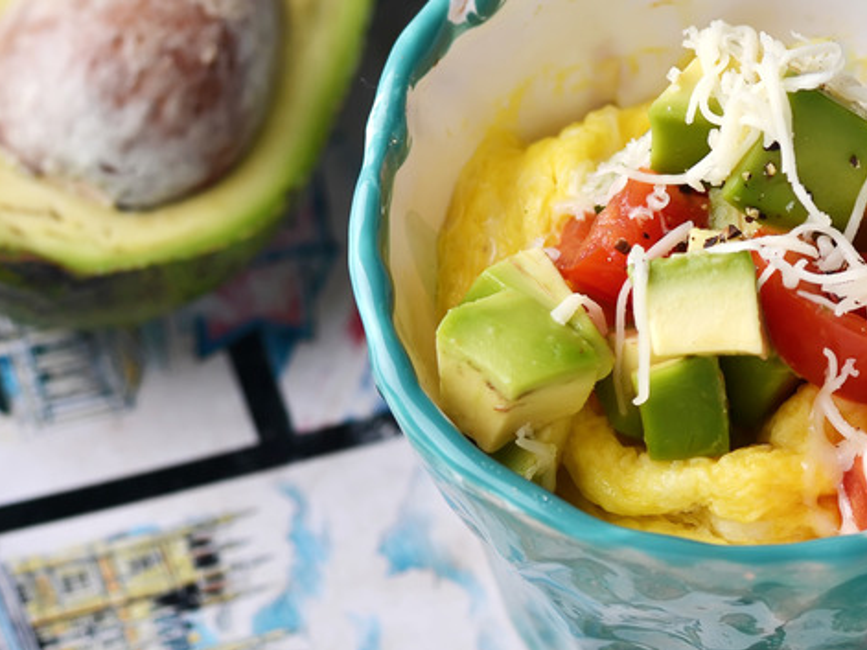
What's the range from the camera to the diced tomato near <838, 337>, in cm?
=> The depth is 25.5 centimeters.
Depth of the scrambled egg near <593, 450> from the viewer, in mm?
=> 265 millimeters from the camera.
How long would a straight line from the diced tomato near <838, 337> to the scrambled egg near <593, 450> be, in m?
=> About 0.031 meters.
